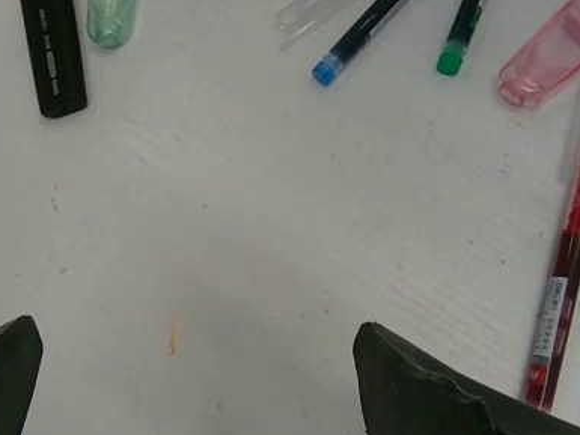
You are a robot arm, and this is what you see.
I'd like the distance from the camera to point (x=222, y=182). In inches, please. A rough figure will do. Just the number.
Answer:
10
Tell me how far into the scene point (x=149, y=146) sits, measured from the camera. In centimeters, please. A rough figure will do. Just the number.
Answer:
27
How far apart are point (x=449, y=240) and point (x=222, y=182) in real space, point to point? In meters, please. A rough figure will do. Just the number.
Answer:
0.10
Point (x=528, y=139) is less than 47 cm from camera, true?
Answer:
yes
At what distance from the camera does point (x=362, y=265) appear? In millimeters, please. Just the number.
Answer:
242
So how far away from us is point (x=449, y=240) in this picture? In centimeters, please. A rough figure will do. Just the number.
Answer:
24
